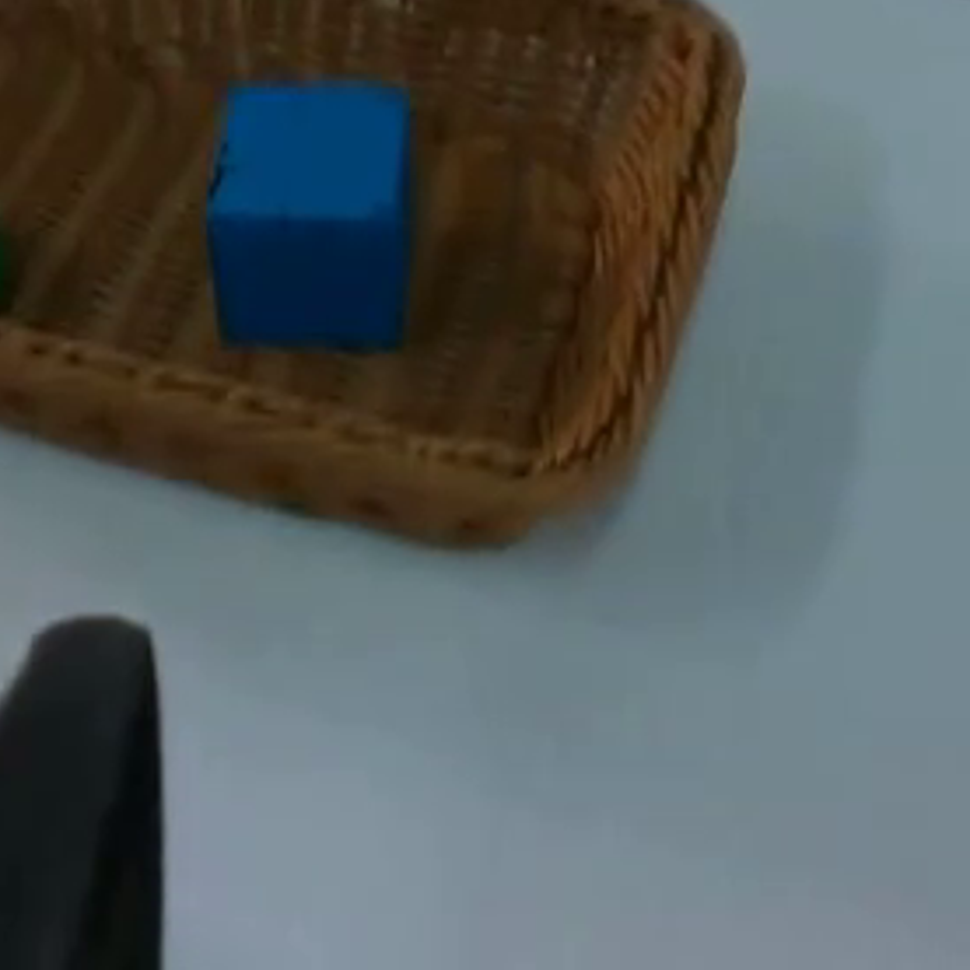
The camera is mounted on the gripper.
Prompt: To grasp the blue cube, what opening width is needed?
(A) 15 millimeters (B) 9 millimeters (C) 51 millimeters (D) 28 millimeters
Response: (C) 51 millimeters

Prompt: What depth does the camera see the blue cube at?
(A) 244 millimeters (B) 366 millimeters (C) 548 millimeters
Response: (C) 548 millimeters

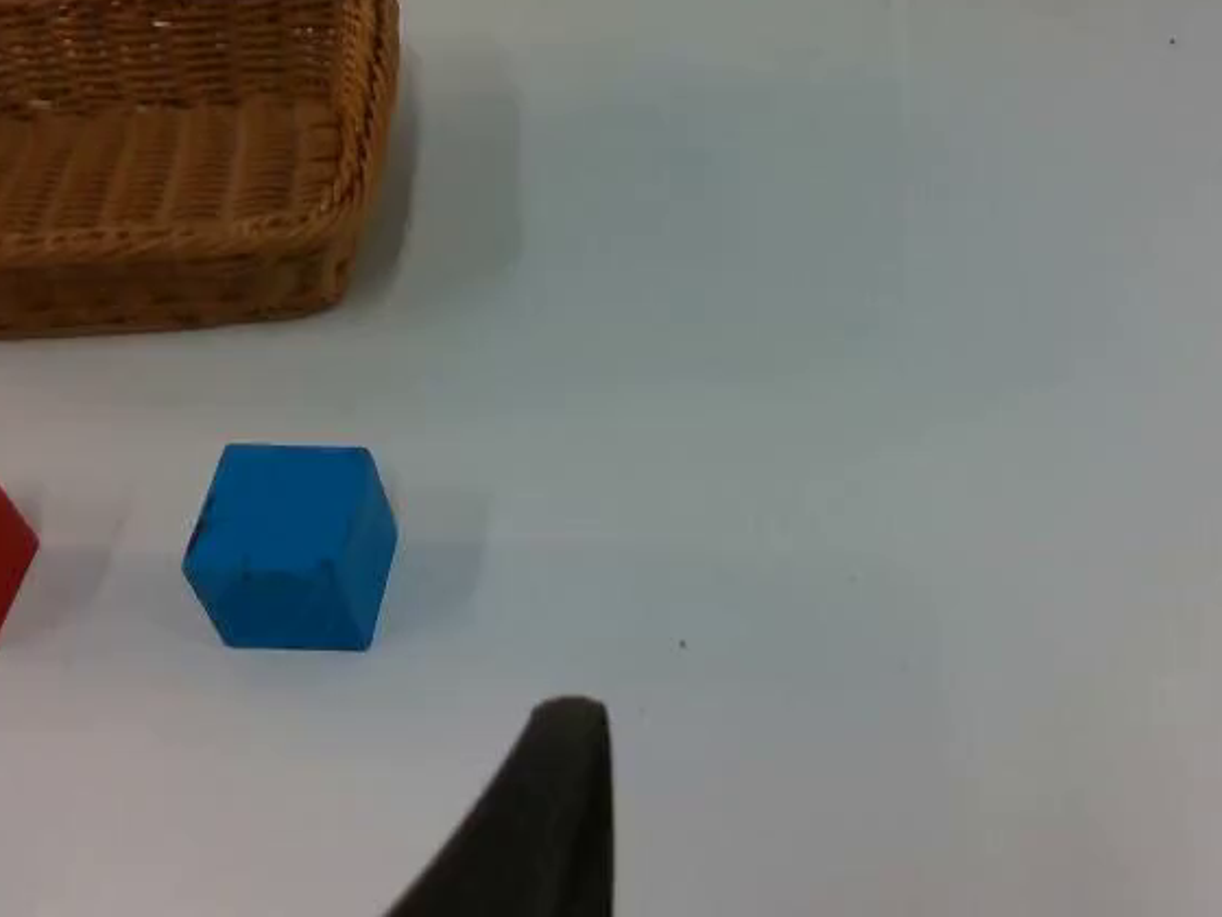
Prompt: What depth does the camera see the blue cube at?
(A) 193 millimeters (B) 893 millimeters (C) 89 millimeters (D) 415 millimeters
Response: (D) 415 millimeters

